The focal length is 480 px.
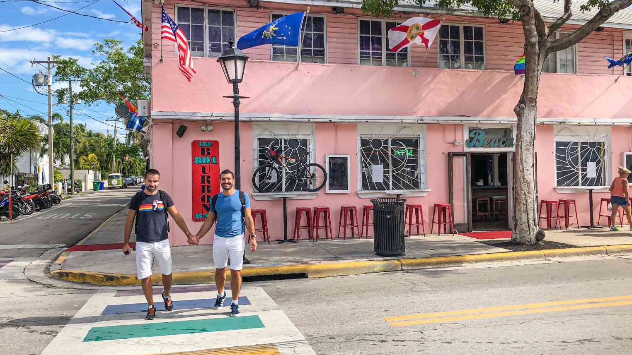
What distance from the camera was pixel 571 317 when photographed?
5438 millimetres

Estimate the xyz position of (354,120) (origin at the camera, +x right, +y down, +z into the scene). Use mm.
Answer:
(959, -1404, 11907)

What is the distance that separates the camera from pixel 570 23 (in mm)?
13708

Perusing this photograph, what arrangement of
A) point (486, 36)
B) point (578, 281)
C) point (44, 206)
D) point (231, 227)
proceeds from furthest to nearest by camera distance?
point (44, 206) > point (486, 36) > point (578, 281) > point (231, 227)

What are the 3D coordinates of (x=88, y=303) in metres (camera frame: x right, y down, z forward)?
(-3.05, 1.69, 6.46)

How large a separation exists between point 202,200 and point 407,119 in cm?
543

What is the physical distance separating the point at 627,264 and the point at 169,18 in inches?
394

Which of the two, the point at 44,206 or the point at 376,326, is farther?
the point at 44,206

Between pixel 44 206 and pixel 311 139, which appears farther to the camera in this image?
pixel 44 206

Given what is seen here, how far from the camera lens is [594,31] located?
13973 mm

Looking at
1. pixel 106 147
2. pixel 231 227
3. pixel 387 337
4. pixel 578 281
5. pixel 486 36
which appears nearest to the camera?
pixel 387 337

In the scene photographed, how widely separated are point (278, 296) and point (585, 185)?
11.0 meters

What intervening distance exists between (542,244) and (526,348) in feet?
21.7

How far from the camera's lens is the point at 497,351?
4.42 metres

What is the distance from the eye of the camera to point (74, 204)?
2770cm

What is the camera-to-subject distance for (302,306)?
616 cm

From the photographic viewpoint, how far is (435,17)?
12800 mm

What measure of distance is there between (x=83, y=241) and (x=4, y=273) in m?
3.84

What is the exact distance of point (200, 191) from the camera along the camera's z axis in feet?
36.8

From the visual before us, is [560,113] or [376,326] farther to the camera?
[560,113]

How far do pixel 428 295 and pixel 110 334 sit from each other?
4.07m

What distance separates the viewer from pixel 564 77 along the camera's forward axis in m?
13.6

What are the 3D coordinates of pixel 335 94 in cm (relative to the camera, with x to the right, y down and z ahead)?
(50, -207, 1206)
